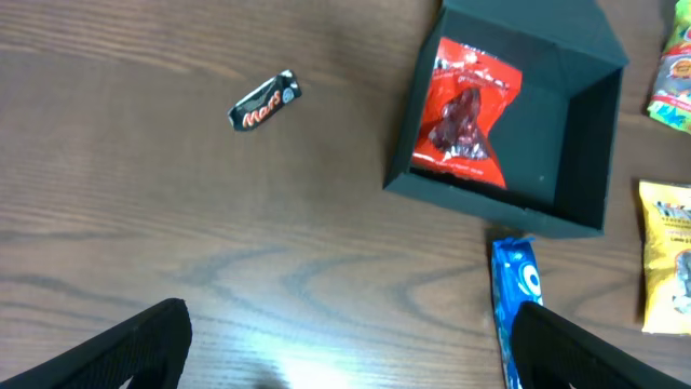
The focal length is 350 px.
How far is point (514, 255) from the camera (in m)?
0.35
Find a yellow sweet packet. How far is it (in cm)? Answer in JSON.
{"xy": [665, 198], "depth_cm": 40.1}
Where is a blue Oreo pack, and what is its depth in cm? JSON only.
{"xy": [516, 290], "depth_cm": 34.5}
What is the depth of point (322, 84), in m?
0.40
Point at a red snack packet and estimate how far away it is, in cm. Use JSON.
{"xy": [476, 82], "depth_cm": 36.7}
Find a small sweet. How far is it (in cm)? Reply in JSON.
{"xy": [255, 108], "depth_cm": 36.2}
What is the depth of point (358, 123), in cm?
39.6
